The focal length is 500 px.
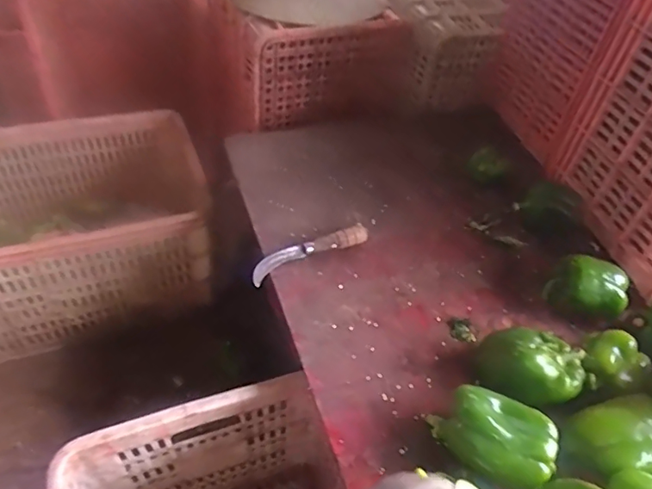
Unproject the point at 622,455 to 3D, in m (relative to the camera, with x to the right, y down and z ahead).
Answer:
(0.304, 0.218, 0.526)

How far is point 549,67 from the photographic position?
1061 millimetres

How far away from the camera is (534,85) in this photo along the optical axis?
1.104 meters

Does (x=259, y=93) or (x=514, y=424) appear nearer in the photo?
(x=514, y=424)

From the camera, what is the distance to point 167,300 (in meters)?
1.224

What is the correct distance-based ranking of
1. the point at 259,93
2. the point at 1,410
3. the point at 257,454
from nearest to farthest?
the point at 257,454, the point at 1,410, the point at 259,93

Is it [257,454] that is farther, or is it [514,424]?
[257,454]

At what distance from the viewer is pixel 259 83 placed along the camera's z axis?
1248 mm

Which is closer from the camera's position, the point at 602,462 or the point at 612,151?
the point at 602,462

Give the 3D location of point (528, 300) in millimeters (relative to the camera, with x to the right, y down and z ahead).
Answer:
(308, 86, 777)

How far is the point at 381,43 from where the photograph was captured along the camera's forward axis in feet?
4.127

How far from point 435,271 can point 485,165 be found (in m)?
0.289

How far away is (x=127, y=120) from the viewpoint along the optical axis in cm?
183.8

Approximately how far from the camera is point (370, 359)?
0.658m

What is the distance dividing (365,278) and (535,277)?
0.897 feet

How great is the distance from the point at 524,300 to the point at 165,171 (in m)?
1.587

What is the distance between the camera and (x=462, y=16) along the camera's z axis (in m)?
1.248

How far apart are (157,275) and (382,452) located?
2.485 feet

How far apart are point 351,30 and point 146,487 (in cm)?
104.8

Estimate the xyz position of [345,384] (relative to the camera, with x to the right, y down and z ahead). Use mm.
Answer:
(24, 174, 625)

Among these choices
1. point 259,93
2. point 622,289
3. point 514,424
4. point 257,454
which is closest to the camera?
point 514,424

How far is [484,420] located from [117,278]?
0.886 m

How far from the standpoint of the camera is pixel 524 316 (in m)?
0.747
